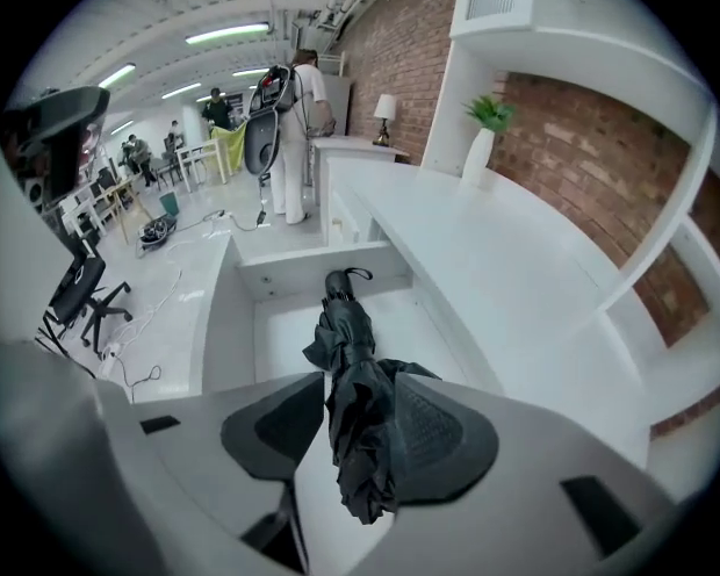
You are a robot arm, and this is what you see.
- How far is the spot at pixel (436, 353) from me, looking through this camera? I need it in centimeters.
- 25.1 centimeters
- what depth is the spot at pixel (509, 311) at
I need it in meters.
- 0.166 meters
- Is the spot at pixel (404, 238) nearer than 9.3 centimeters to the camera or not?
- no
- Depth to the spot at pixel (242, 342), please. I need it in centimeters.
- 18.3 centimeters
